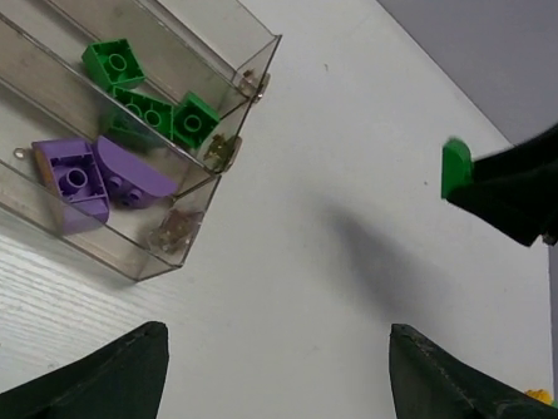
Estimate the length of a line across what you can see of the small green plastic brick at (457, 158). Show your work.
Physical size ≈ 4.3 cm
Edge pixels: (457, 138), (457, 187)
Apparent size = 187 - 138 = 49 px
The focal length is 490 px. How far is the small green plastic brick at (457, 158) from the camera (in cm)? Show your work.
Depth = focal length * physical size / apparent size = 490 * 4.3 / 49 = 43.0 cm
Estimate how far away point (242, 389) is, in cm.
41.4
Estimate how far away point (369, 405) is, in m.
0.512
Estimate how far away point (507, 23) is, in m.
0.672
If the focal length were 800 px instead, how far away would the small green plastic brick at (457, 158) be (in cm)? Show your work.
Depth = focal length * physical size / apparent size = 800 * 4.3 / 49 = 70.2 cm
